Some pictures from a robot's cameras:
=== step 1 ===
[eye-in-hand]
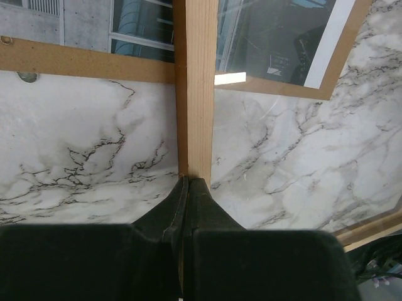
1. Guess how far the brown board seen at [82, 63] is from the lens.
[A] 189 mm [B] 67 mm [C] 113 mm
C
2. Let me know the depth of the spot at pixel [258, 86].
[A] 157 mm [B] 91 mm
A
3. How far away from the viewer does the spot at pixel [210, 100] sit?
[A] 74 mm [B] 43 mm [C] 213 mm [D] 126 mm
D
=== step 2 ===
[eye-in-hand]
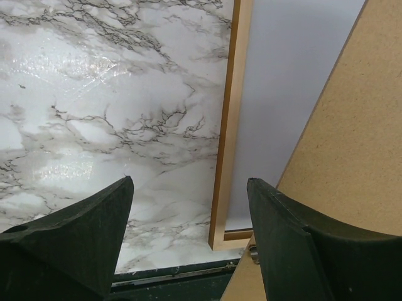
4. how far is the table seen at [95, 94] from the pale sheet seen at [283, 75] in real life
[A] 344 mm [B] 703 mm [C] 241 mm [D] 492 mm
C
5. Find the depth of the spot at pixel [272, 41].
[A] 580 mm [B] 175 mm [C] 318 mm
C
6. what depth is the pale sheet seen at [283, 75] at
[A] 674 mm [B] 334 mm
B
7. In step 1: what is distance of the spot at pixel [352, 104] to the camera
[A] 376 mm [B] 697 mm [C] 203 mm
C
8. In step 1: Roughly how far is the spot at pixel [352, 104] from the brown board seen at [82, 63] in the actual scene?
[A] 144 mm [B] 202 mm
B
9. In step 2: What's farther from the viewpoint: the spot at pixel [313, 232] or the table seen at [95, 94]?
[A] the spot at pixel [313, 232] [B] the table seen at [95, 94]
B
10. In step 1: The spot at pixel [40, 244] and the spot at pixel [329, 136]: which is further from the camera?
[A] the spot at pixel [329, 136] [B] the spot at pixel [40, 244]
A
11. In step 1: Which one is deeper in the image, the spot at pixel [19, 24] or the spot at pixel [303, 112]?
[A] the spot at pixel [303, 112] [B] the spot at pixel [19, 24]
A
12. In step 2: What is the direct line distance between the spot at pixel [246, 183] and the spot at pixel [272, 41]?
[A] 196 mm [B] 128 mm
A
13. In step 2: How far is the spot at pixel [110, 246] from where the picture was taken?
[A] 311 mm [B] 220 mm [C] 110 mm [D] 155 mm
C
